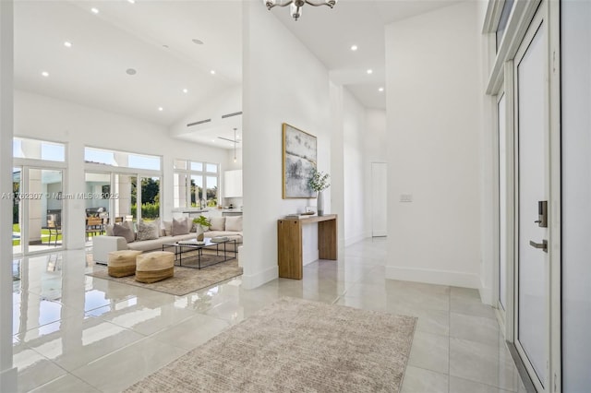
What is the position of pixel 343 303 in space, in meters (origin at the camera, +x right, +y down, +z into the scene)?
(0.53, 1.20, 3.30)

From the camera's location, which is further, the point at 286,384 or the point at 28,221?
the point at 28,221

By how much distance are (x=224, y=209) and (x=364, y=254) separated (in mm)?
6941

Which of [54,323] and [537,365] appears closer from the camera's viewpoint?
[537,365]

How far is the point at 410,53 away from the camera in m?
4.25

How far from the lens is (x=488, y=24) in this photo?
9.67ft

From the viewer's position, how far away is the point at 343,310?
3074 mm

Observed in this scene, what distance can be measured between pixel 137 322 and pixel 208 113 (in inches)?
286

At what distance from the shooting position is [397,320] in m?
2.79

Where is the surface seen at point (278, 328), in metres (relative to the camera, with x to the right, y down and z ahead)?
(-0.15, 1.18, 2.63)

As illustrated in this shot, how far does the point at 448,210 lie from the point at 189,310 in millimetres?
3428

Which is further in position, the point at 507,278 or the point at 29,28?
the point at 29,28

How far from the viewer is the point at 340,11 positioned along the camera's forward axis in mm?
4465

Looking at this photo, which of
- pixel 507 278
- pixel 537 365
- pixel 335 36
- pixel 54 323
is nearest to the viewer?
pixel 537 365

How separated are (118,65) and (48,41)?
1.28 m

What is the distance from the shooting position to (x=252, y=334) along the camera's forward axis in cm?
252

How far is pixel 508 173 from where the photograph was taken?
238 cm

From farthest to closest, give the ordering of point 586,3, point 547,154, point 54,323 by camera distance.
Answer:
1. point 54,323
2. point 547,154
3. point 586,3

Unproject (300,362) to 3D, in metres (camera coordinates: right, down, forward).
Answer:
(0.04, 1.17, 2.09)

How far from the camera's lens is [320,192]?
5473 millimetres

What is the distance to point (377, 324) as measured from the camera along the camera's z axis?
2.72 meters

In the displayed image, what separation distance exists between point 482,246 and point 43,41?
831 cm

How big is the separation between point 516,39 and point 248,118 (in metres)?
2.88
